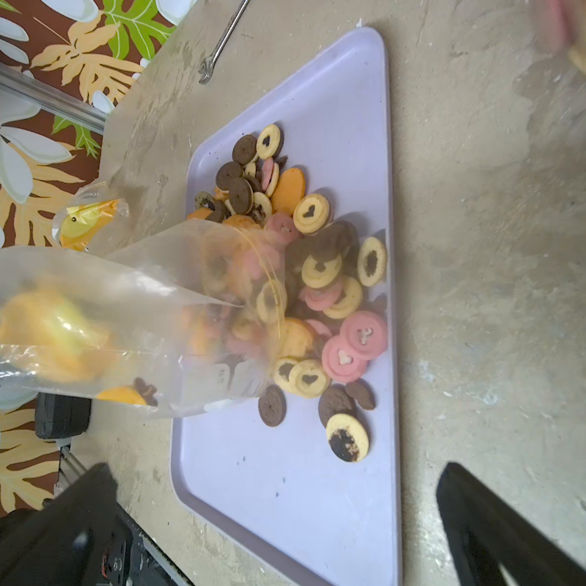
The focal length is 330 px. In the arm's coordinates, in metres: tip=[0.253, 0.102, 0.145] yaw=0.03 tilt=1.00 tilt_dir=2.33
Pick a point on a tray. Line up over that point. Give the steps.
Tray: at (310, 511)
Where the gripper would land: (450, 430)
Error right in the image ≈ -0.103 m
Error up in the image ≈ -0.065 m
Image right, in the arm's axes = (cos(yaw), sin(yaw)) = (cos(0.03), sin(0.03)) = (1.000, 0.030)
Image up, in the arm's axes = (-sin(yaw), cos(yaw)) = (-0.030, 1.000)
Move = error right × image right + error up × image up = -0.103 × (1.000, 0.030) + (-0.065) × (-0.030, 1.000) = (-0.101, -0.068) m
New position = tip + move = (0.253, 0.102) + (-0.101, -0.068) = (0.152, 0.034) m
Distance to move = √((-0.101)² + (-0.068)²) = 0.122 m
Lined up before the move (within 0.02 m)? 0.122 ≥ 0.02, so no
